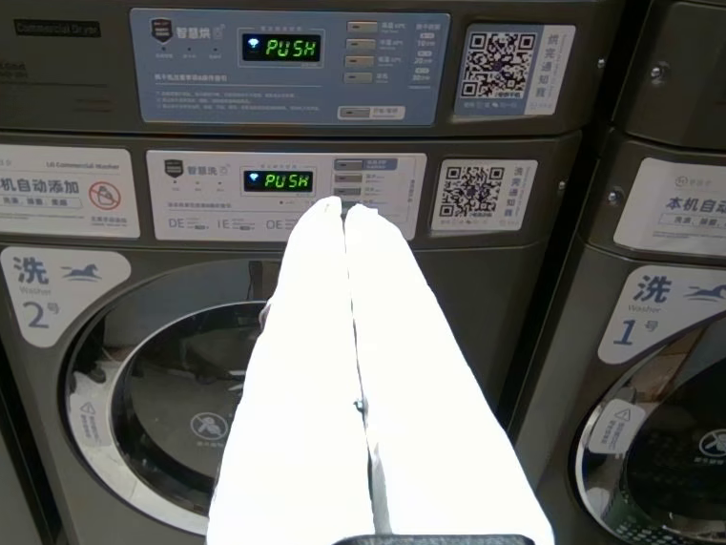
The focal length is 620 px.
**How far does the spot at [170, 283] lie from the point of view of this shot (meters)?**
Roughly 0.702 m.

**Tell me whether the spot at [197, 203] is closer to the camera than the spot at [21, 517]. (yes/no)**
yes

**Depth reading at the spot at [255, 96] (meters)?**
The camera is 0.575 m from the spot at [255, 96].

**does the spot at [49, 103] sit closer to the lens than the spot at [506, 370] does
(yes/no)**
yes

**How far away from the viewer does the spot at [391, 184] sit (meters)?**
The spot at [391, 184] sits about 0.656 m away.

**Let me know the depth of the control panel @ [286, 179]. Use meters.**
0.634 m from the camera.

